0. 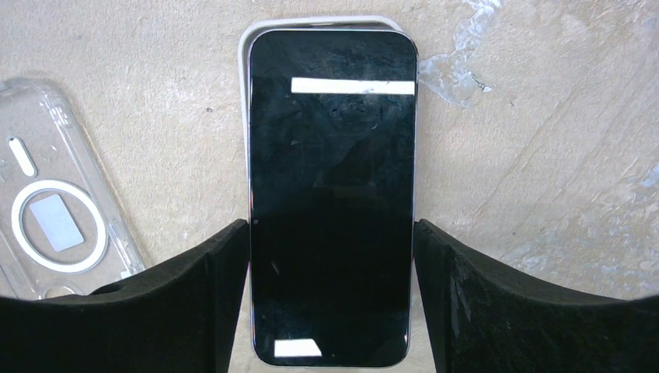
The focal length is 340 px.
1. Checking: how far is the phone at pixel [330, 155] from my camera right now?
0.142 m
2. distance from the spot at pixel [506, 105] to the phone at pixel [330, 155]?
0.088 m
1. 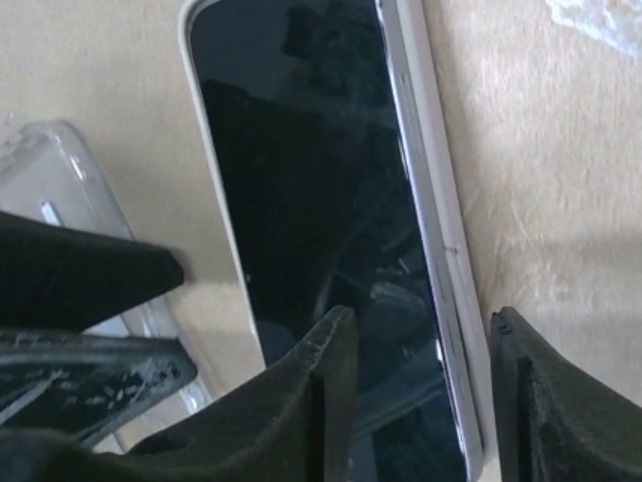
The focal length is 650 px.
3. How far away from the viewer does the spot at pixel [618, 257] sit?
0.153 m
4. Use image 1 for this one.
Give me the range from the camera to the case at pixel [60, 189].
0.269 m
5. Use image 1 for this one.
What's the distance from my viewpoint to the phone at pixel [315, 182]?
0.183 m
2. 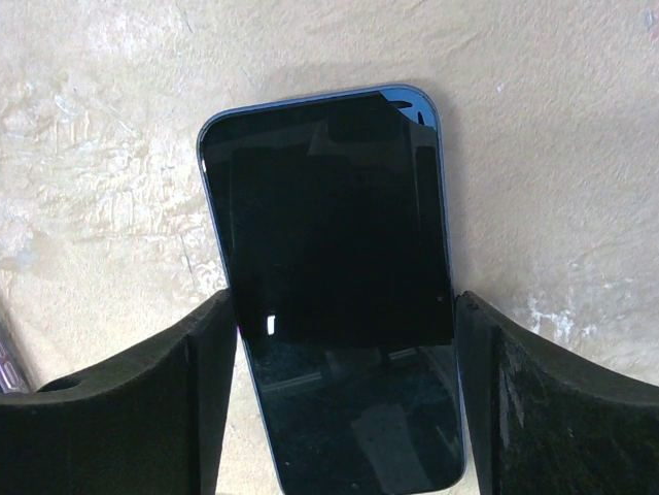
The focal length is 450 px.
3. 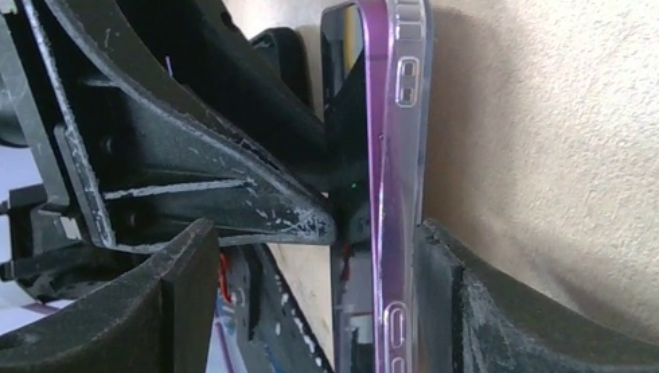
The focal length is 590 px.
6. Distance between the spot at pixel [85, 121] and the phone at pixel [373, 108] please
0.094 m
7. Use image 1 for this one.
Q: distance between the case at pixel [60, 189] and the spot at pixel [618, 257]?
0.209 m
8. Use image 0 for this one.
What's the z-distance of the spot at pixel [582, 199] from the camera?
0.167 m
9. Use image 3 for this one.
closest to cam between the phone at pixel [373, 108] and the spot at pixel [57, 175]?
The phone at pixel [373, 108]
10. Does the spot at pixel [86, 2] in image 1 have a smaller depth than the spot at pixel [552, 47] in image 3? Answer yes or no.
No
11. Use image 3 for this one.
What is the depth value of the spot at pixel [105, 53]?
0.165 m
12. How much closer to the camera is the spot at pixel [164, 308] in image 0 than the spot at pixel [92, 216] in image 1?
0.188 m
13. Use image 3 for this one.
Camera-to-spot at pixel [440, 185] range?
0.179 m
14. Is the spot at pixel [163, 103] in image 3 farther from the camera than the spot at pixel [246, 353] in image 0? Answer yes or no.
No
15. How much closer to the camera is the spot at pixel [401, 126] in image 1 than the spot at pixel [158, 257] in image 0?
0.027 m
